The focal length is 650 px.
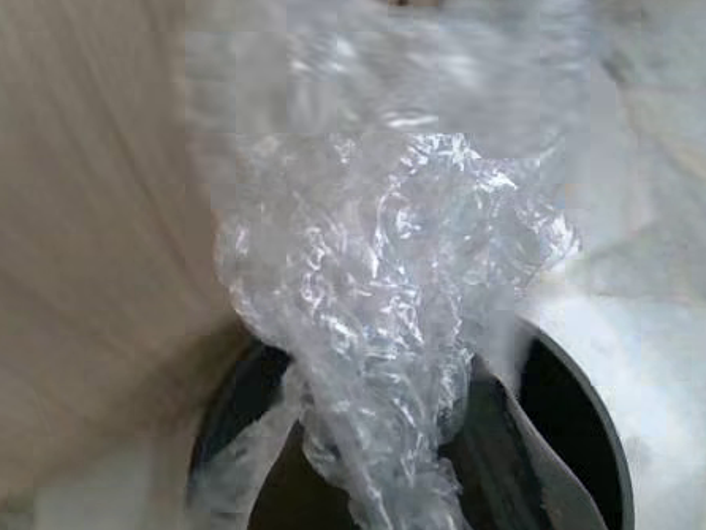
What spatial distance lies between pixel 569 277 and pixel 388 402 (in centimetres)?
76.2

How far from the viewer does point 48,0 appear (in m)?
0.210

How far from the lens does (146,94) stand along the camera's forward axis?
0.879 ft

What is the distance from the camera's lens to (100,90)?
25.3 centimetres

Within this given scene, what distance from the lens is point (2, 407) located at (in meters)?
0.441

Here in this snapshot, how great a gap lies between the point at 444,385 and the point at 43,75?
21.7 centimetres

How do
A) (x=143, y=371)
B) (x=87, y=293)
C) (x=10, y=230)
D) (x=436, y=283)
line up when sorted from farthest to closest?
(x=143, y=371), (x=87, y=293), (x=10, y=230), (x=436, y=283)

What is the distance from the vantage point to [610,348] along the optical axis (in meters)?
0.746

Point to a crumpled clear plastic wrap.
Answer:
(385, 293)

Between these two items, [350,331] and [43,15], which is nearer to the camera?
[350,331]

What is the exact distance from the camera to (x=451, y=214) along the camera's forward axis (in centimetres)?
9.5

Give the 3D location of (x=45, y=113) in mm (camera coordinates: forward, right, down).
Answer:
(246, -119, -59)

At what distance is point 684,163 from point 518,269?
889 millimetres

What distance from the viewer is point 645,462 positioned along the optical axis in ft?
2.229

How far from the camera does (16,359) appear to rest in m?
0.394

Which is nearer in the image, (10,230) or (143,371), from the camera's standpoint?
(10,230)

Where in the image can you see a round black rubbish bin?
(589,435)

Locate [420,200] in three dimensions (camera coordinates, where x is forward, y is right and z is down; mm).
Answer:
(94, 10, -9)
